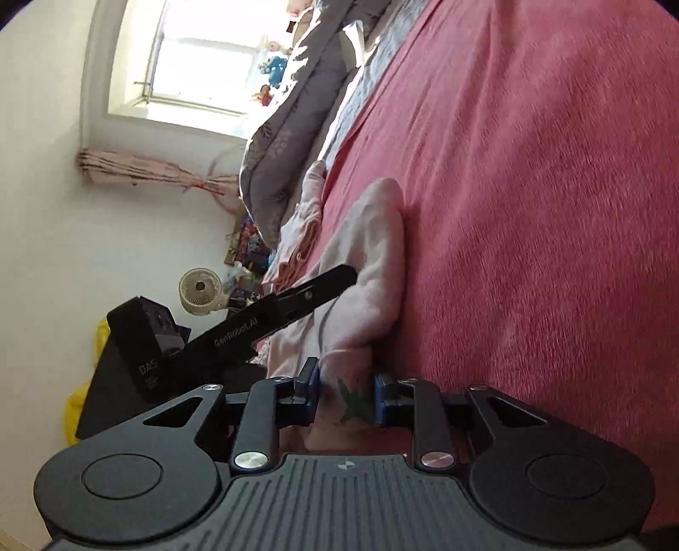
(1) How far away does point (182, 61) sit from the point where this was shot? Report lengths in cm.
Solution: 225.1 cm
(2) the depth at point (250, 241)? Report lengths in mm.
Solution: 2228 mm
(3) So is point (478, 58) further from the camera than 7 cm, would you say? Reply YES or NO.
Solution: YES
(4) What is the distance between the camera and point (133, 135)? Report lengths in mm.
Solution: 2131 mm
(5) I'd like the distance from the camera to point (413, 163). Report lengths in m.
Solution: 0.207 m
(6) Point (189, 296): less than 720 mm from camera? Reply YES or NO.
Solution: NO
